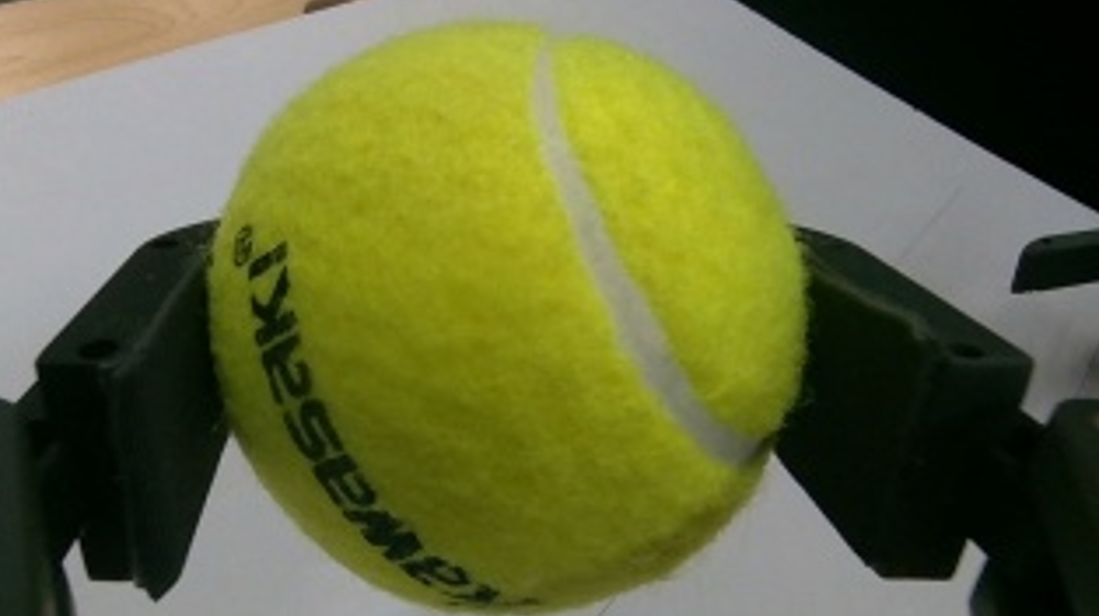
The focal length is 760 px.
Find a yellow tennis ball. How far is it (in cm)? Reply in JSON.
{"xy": [512, 313], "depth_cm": 5.5}
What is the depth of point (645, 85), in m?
0.064
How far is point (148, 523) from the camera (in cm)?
7.7
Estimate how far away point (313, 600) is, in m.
0.208
